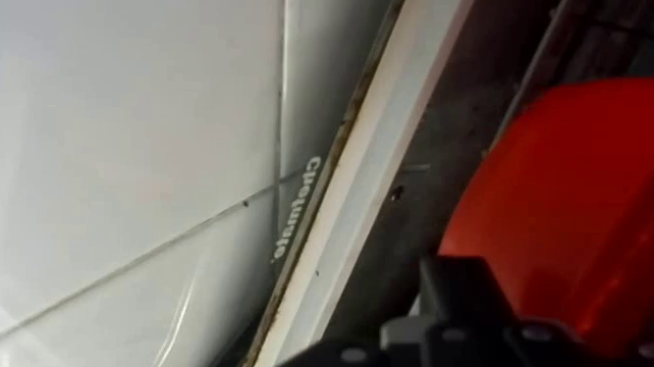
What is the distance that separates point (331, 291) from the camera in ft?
0.828

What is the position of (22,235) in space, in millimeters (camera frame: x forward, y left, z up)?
(184, 78, -14)

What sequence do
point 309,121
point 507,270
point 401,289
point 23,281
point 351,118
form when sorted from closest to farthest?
point 507,270, point 23,281, point 351,118, point 309,121, point 401,289

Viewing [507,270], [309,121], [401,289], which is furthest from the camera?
[401,289]

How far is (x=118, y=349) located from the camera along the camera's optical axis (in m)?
0.238

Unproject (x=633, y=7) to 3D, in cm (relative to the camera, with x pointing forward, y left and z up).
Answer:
(27.3, -11.5, 6.6)

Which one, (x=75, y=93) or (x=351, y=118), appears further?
(x=351, y=118)

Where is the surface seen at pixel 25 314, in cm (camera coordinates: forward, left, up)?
(19.9, 8.4, -3.7)

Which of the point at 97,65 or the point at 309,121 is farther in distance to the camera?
the point at 309,121

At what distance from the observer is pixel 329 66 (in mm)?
240

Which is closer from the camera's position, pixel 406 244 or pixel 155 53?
pixel 155 53

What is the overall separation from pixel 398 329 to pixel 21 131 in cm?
9.8

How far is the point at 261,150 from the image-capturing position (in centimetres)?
23.8

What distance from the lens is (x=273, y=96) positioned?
0.746 ft

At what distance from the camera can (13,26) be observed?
0.154 metres

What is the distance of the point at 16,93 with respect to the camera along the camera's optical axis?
162 mm

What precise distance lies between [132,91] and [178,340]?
0.364ft

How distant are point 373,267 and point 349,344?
0.165 meters

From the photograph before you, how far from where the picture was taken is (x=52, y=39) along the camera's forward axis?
16.2 centimetres

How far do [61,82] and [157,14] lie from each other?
0.029m

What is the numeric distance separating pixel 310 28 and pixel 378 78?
28 millimetres

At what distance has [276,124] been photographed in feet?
0.774
